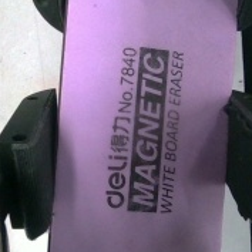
What's the depth of the eraser @ (144, 135) in this frame?
Answer: 8.7 cm
how far away is the spot at pixel (135, 158) from the camera in this shot
Answer: 8.6 cm
The spot at pixel (51, 207) further away than the spot at pixel (33, 80)? Answer yes or no.
Answer: no
please estimate depth for the spot at pixel (54, 135)
Answer: 8.9 cm
please estimate depth for the spot at pixel (106, 26)
Answer: 8.6 cm
Estimate depth: the spot at pixel (188, 57).
Answer: 8.8 cm
